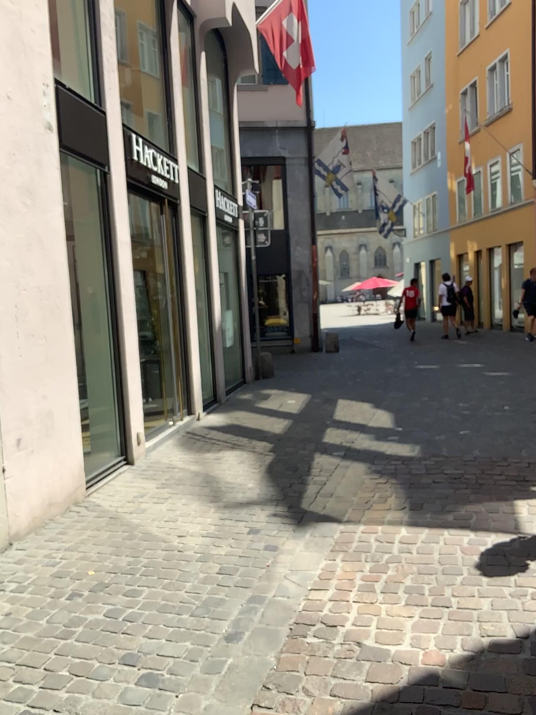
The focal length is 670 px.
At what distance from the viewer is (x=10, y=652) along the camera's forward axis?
102 inches

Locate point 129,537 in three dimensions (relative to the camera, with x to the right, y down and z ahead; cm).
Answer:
(-79, 102, 380)

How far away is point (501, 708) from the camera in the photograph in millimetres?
2087

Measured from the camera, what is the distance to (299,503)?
4.24 metres

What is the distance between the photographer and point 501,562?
3.12 m

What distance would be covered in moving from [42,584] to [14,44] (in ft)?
9.62

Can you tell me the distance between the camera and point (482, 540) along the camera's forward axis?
3.42 m

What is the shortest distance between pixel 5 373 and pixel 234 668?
206cm

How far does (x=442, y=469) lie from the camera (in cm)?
466

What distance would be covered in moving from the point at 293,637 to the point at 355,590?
1.50ft

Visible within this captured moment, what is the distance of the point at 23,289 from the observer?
3.86 metres

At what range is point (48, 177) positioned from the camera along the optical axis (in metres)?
4.17

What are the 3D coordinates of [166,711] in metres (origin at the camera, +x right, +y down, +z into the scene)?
(-0.34, 1.17, 2.22)

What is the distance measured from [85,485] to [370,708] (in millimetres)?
3149

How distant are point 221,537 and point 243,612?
0.89 meters

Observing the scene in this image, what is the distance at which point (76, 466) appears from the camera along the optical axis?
4495 millimetres

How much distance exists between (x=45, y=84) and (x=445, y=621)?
12.5 feet

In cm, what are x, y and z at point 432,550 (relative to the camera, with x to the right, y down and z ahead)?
(83, 97, 336)
